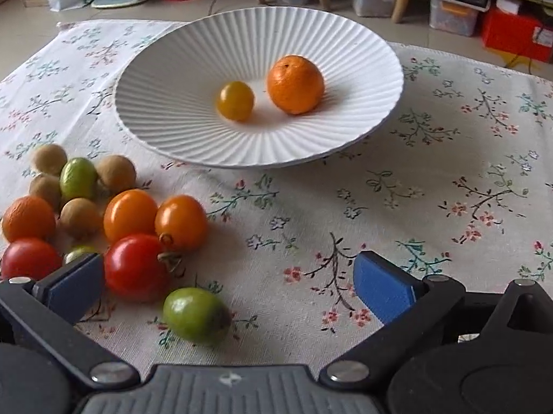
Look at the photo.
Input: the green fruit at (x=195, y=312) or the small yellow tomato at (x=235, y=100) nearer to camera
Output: The green fruit.
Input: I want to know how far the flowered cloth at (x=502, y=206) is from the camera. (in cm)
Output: 21.3 centimeters.
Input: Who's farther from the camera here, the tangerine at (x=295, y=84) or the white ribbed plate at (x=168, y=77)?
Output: The white ribbed plate.
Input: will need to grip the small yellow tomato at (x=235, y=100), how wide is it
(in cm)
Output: 2.7 centimeters.
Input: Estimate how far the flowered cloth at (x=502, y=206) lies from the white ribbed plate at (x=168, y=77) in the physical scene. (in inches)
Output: 10.4 inches.
